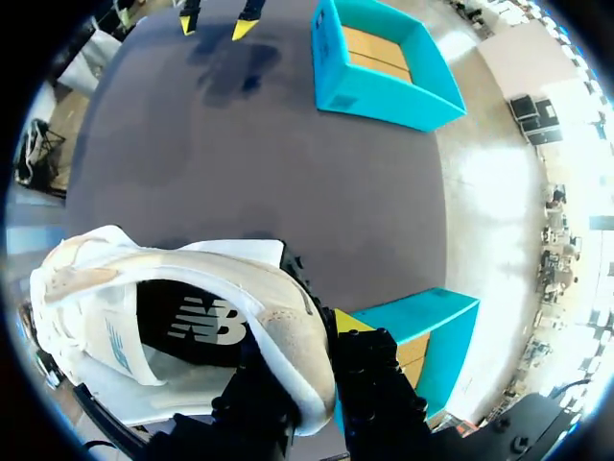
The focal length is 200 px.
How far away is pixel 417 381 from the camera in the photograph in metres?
0.462

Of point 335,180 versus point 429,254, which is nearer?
point 335,180

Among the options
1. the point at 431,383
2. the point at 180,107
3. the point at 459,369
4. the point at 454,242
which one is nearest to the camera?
the point at 180,107

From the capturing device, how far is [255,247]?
0.126m

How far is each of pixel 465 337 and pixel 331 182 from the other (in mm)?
465

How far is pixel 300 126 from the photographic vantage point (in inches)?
13.16

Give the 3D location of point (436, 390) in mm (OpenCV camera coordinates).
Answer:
(340, 450, 386)

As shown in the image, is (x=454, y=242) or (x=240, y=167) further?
(x=454, y=242)

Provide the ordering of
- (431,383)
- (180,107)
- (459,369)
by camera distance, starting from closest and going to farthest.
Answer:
1. (180,107)
2. (459,369)
3. (431,383)

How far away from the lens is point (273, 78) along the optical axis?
0.311 metres

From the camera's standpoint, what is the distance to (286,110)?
324 mm

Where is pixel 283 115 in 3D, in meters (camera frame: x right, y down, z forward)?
(-0.069, -0.223, 0.323)

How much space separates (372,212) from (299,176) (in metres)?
0.156

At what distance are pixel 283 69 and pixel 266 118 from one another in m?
0.139

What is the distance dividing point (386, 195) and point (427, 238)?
15.5 cm

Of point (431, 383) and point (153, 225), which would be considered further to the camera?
point (431, 383)

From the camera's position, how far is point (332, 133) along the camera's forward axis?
353 mm

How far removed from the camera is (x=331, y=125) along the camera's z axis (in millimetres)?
351

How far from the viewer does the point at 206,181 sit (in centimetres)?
29.2

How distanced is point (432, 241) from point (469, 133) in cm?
210.6

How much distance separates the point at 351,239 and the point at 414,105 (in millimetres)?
298

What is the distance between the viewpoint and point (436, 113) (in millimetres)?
319

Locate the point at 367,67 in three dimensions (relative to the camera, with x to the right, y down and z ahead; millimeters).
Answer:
(119, -425, 369)
